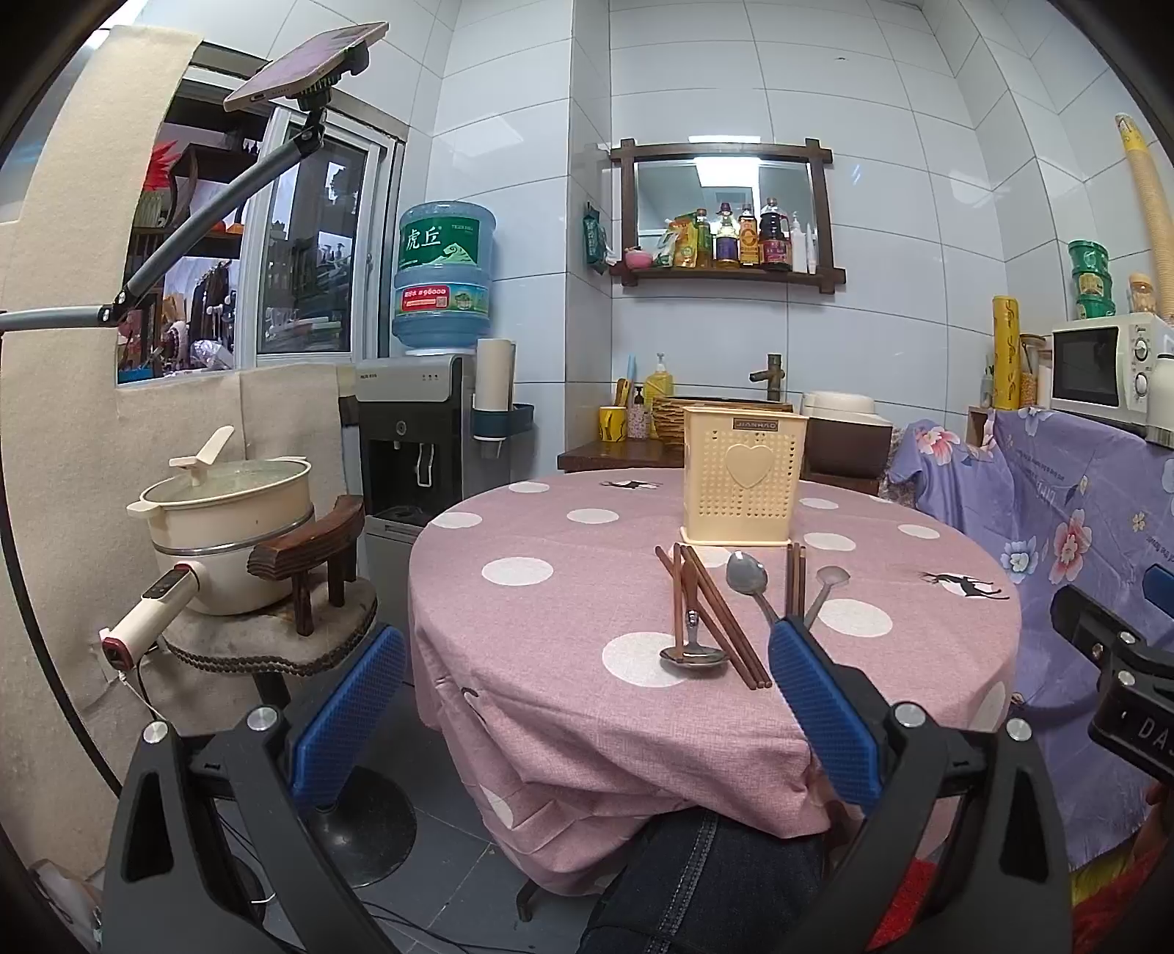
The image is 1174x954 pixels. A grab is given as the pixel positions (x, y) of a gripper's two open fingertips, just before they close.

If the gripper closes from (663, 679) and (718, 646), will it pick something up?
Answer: Yes

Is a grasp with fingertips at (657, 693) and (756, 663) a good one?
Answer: No

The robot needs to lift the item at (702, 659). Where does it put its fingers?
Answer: [[658, 684], [727, 646]]

